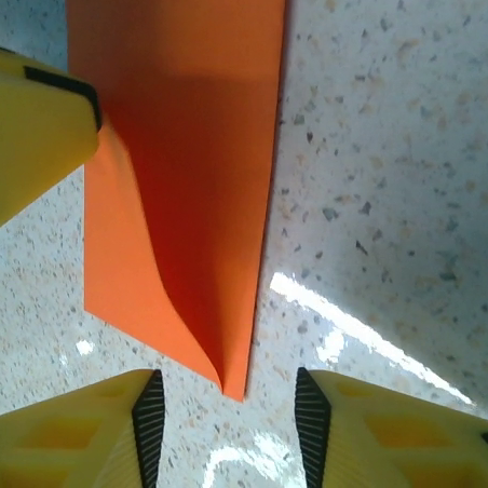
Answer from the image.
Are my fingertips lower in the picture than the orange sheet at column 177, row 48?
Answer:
Yes.
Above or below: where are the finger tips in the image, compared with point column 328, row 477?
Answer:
In the image, the finger tips are above point column 328, row 477.
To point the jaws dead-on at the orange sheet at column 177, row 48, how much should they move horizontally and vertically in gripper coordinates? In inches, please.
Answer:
You'd move 0.7in left and 2.6in up.
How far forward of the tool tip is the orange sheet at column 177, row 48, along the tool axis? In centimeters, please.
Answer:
Around 8.2cm to go.
